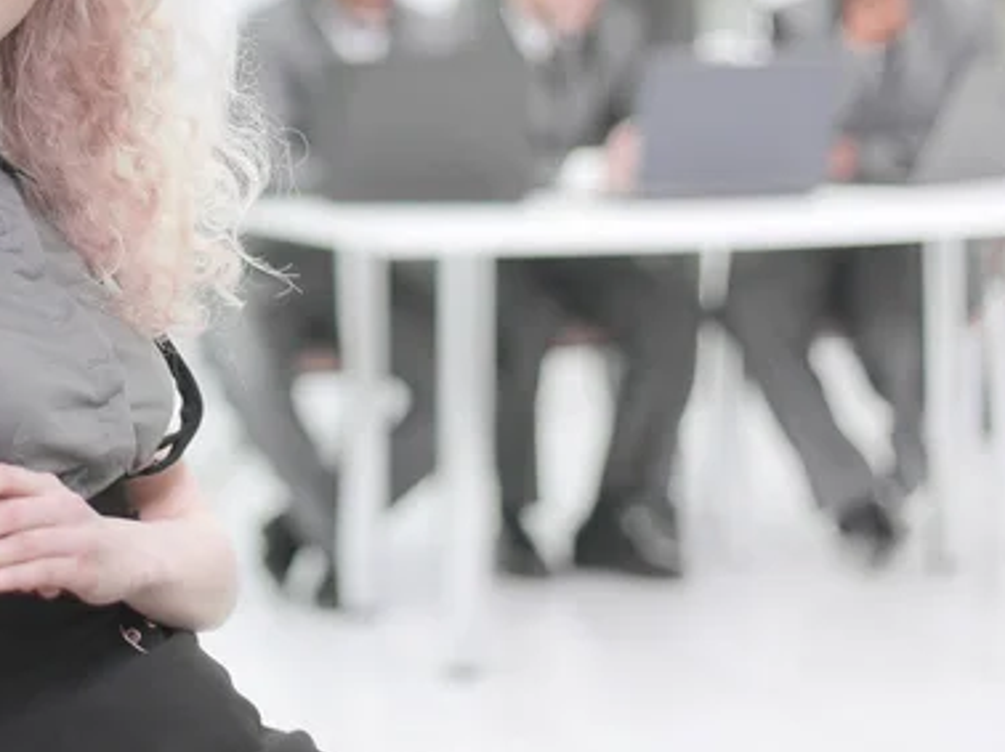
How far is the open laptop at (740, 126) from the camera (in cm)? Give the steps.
Edges: (636, 118), (838, 118)
True span ~ 32.5 cm
Span in the image = 838 - 636 = 202 px
Focal length ~ 2090 px
Distance from the camera = focal length * true span / span in the image = 2090 * 32.5 / 202 = 336.3 cm
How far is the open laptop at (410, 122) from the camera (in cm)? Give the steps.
Edges: (316, 122), (530, 122)
True span ~ 32.7 cm
Span in the image = 530 - 316 = 214 px
Distance from the camera = focal length * true span / span in the image = 2090 * 32.7 / 214 = 319.4 cm
